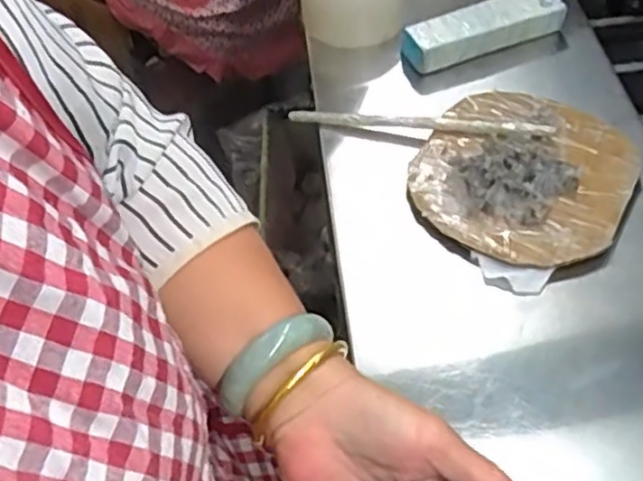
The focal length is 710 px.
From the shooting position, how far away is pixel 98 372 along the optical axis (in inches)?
9.29

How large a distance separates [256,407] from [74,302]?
0.499 feet

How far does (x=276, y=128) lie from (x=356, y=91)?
513 mm

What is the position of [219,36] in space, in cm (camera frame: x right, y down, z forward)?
(-16.5, -33.2, 114.9)

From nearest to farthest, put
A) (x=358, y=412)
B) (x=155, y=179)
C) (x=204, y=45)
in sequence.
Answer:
1. (x=358, y=412)
2. (x=155, y=179)
3. (x=204, y=45)

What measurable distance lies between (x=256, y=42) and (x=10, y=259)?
3.386ft

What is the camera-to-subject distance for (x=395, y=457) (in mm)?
331

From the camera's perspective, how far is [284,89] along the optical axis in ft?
4.111

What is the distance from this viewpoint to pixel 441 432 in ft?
1.091

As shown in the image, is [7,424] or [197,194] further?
[197,194]

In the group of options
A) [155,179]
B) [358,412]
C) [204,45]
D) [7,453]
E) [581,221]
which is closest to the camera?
[7,453]

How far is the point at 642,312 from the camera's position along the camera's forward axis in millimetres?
434

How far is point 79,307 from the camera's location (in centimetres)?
23.0

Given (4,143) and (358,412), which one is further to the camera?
(358,412)

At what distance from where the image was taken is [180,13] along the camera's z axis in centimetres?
108.6

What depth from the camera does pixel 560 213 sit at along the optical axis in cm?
46.6

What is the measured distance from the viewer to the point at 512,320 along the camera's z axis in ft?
1.449

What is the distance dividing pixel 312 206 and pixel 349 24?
0.567m

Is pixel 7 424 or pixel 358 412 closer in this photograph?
pixel 7 424

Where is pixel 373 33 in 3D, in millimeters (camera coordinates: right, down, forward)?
(44, -175, 597)

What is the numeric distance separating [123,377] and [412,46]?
1.334 ft

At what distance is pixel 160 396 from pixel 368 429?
0.113 meters

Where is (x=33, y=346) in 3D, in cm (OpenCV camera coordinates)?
(-9.0, 3.3, 22.4)
